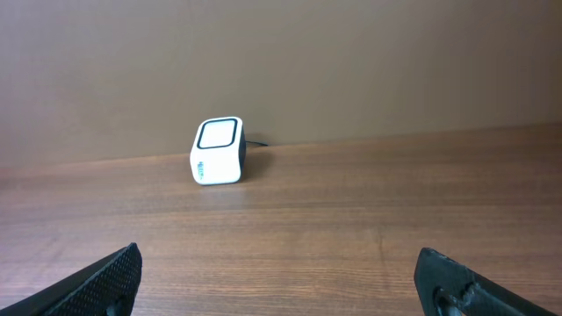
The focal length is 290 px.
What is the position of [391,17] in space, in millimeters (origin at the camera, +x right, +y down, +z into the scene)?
(202, -250, 508)

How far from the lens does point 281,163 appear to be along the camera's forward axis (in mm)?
560

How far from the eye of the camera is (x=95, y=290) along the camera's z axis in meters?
0.071

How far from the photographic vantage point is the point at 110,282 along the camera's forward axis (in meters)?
0.077

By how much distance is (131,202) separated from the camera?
505mm

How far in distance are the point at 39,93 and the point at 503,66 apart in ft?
3.192

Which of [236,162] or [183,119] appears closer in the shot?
[236,162]

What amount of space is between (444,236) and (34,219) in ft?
2.130

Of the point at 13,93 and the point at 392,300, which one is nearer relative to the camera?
the point at 392,300

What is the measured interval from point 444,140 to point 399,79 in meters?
0.149

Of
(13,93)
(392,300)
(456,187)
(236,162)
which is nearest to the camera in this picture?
(392,300)

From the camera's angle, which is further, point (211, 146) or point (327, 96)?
point (327, 96)

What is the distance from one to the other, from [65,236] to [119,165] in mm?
248

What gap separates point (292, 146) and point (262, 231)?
272 millimetres

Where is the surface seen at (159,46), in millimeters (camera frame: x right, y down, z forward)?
(-239, -223, 570)

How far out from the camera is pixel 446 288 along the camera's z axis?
0.078m

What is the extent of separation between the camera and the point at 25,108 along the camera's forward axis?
26.17 inches

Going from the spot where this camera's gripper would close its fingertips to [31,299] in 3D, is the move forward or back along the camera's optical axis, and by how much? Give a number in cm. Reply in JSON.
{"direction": "back", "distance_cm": 3.5}

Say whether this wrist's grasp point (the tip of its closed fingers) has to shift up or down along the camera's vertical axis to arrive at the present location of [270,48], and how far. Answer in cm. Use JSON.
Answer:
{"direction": "up", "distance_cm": 24.5}

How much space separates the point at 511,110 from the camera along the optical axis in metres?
0.559

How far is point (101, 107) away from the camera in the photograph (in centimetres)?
64.5

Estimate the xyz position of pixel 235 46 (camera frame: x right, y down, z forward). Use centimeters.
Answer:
(-8.3, -21.5, 55.7)

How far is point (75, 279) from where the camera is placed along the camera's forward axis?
68 millimetres

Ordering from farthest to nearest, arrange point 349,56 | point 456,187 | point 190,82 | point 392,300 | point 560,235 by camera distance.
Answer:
point 190,82 > point 349,56 > point 456,187 > point 560,235 > point 392,300

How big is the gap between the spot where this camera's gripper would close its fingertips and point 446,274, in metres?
0.050

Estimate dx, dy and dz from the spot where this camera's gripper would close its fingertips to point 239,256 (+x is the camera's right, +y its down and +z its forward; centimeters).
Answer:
(-4.8, 8.8, 25.6)

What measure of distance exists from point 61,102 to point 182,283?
57.5cm
